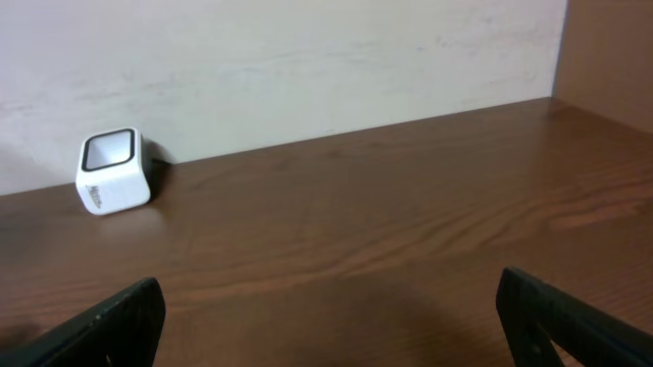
the depth at point (593,83) (millimeters)?
531 mm
When you look at this picture and think about how far things are from the camera, which would you say is nearer, point (59,121) or point (365,336)?
point (365,336)
Taking depth into account, what's the distance between point (59,121) and point (347,111) (millimeters)?
468 mm
Please tell me whether point (224,186) or point (347,111) is farther from the camera.
point (347,111)
how far away is point (275,184) from the camera in this shot
(Unit: millimeters)
485 mm
